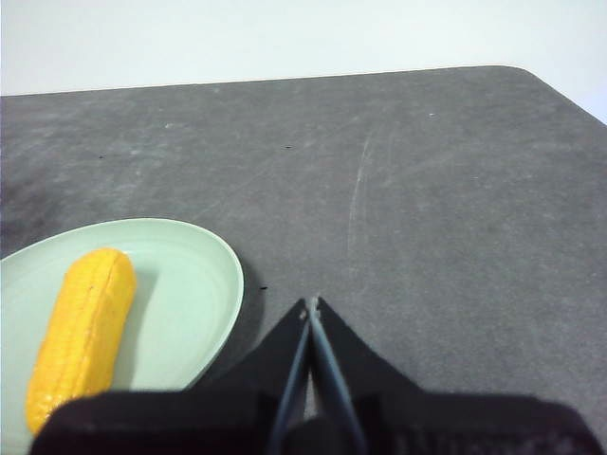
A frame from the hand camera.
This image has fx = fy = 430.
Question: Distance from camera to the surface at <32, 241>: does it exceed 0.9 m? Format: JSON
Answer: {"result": false}

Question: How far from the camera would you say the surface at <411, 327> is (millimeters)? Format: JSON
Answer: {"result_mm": 271}

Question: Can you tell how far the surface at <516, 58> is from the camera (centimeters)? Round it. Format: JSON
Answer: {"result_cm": 71}

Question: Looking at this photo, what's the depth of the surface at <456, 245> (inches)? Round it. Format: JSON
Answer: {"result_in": 13}

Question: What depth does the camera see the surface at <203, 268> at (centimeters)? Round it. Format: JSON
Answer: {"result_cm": 32}

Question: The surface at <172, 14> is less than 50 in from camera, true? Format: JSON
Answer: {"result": true}

